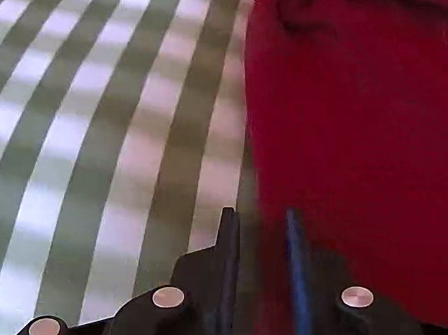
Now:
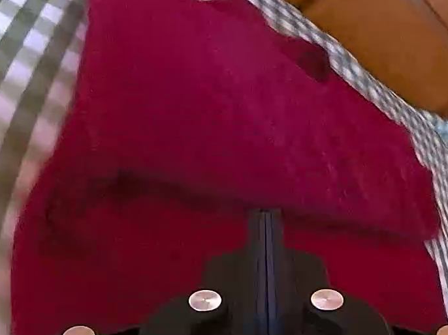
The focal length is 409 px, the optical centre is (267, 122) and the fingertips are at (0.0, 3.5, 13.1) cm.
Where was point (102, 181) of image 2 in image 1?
out of view
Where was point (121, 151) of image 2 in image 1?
out of view
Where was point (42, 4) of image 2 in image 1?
out of view
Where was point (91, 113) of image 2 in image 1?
out of view
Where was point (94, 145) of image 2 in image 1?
out of view
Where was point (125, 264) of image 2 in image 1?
[358, 54]
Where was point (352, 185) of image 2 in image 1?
out of view
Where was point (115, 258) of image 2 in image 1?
[347, 49]
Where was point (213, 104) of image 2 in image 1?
out of view
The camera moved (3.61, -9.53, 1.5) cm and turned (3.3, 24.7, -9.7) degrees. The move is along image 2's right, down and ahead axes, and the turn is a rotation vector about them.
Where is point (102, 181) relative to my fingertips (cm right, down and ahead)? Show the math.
Same point in image 1: out of view, so can't triangulate
Depth ≈ 20.3 cm
Right of the camera ≈ -8.7 cm
Down from the camera ≈ 3.1 cm
Offset = (right, down, depth) - fingertips = (-8.7, 3.1, 20.3) - (0.0, 3.5, 13.1) = (-8.7, -0.4, 7.2) cm
Between the fingers? no
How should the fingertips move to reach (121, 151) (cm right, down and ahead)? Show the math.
Same point in image 1: out of view, so can't triangulate
Depth ≈ 21.5 cm
Right of the camera ≈ -8.0 cm
Down from the camera ≈ 1.6 cm
Offset = (right, down, depth) - fingertips = (-8.0, 1.6, 21.5) - (0.0, 3.5, 13.1) = (-8.0, -1.9, 8.4) cm
Between the fingers? no
